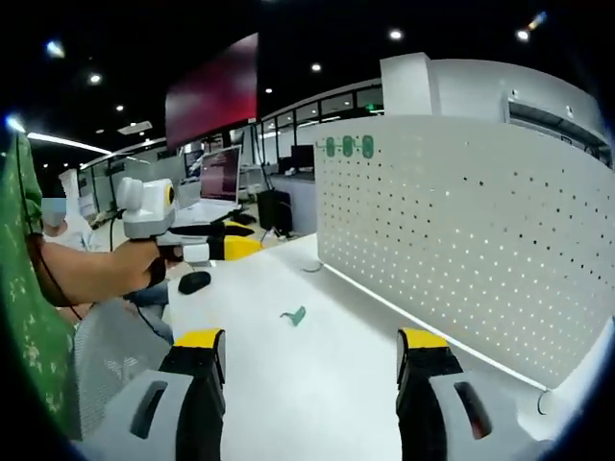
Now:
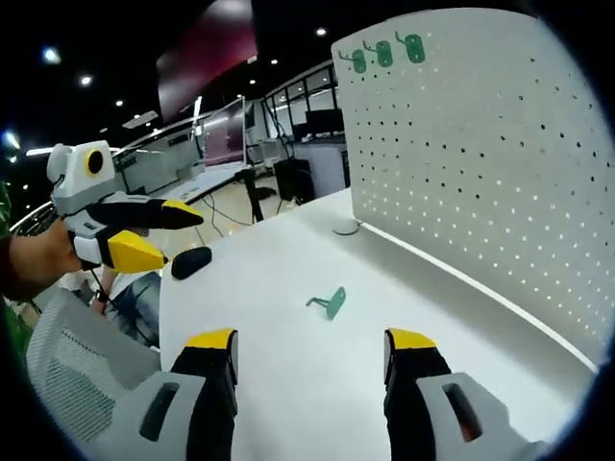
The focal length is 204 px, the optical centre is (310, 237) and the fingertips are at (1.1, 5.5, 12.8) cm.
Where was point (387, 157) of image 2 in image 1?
[343, 220]
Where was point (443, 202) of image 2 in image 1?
[388, 255]
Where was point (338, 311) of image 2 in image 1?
[300, 322]
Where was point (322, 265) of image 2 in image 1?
[291, 292]
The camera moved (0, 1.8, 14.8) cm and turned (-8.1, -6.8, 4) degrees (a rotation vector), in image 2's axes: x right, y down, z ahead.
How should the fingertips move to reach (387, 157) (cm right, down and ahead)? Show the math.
Same point in image 1: (343, 220)
Lens distortion: too large to triangulate
Depth by eye ≈ 28.0 cm
Right of the camera ≈ 11.9 cm
Down from the camera ≈ -12.5 cm
From the fingertips = (right, down, depth) - fingertips = (11.9, -12.5, 28.0) - (1.1, 5.5, 12.8) = (10.8, -18.0, 15.2) cm
Would the fingertips close on that exact spot? no
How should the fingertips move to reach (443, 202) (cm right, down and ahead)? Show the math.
Same point in image 1: (388, 255)
Lens distortion: too large to triangulate
Depth by eye ≈ 22.8 cm
Right of the camera ≈ 17.8 cm
Down from the camera ≈ -4.8 cm
From the fingertips = (right, down, depth) - fingertips = (17.8, -4.8, 22.8) - (1.1, 5.5, 12.8) = (16.7, -10.3, 10.0) cm
Would the fingertips close on that exact spot? no
